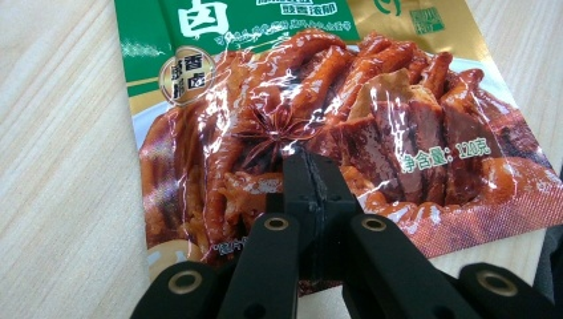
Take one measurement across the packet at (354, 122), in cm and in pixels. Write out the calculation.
Actual size ≈ 16.0 cm
Edge pixels: (135, 139), (516, 110)
Apparent size = √((516 − 135)² + (139 − 110)²) = 382 px
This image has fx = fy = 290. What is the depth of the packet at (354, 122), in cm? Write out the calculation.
Depth = focal length × actual size / apparent size = 290 × 16.0 / 382 = 12.1 cm
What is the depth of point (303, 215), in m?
0.074
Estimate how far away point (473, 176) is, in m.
0.112
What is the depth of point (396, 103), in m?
0.117
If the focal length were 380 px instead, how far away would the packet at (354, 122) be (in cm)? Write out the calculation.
Depth = focal length × actual size / apparent size = 380 × 16.0 / 382 = 15.9 cm
